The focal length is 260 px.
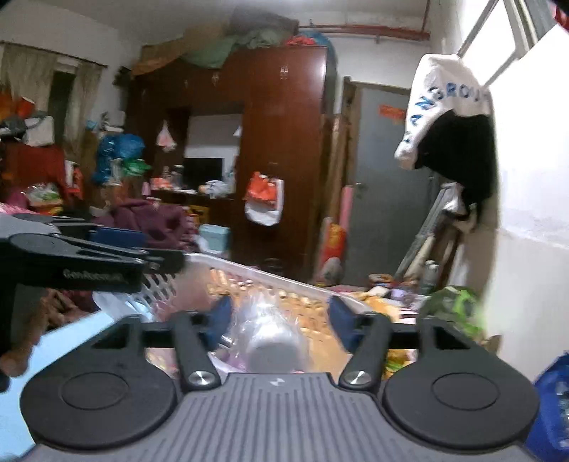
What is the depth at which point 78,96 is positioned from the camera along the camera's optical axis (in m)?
2.396

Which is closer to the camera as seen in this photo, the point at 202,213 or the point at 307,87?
the point at 307,87

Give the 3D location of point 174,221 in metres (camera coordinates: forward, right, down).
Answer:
(1.075, -0.459, -0.069)

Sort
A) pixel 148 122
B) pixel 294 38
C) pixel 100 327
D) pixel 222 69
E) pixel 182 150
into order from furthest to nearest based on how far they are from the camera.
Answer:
pixel 182 150 → pixel 148 122 → pixel 222 69 → pixel 294 38 → pixel 100 327

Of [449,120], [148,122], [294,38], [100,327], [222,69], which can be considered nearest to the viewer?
[100,327]

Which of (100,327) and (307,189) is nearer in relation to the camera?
(100,327)

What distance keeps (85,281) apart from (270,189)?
7.500 feet

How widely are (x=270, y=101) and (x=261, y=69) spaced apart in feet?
1.235

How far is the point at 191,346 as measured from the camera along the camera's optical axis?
0.234ft

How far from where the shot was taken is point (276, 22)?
7.166 feet

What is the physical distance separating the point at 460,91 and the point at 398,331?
1321 millimetres

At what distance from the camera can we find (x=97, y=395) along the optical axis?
39 millimetres

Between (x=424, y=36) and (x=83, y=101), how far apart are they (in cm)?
433.8

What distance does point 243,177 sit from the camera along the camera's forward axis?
249.2cm

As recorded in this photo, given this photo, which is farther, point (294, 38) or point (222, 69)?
point (222, 69)

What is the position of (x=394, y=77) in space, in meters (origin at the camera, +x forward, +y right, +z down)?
(2.301, 1.218, -1.738)

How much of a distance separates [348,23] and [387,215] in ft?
7.370

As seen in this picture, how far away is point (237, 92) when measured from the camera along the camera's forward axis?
2357 mm

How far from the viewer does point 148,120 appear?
2.799 metres

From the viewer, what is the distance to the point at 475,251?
1.012m

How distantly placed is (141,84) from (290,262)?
3028mm

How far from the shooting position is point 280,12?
2325 millimetres

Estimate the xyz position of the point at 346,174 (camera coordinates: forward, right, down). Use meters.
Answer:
(2.560, 0.654, -0.637)
